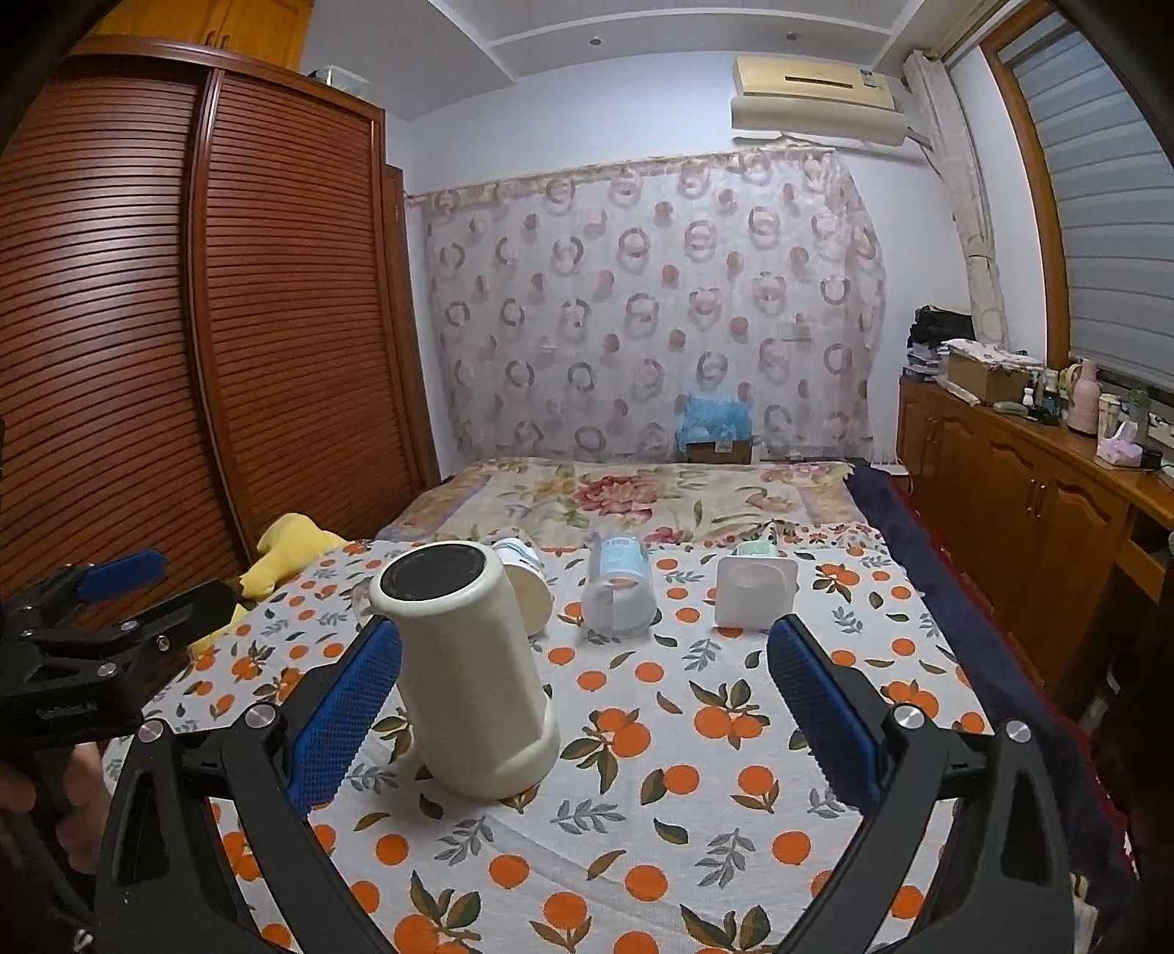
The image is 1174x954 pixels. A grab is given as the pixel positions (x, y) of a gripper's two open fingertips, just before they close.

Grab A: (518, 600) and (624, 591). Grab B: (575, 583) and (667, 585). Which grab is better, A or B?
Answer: B

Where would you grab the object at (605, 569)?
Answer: [[576, 589], [662, 581]]

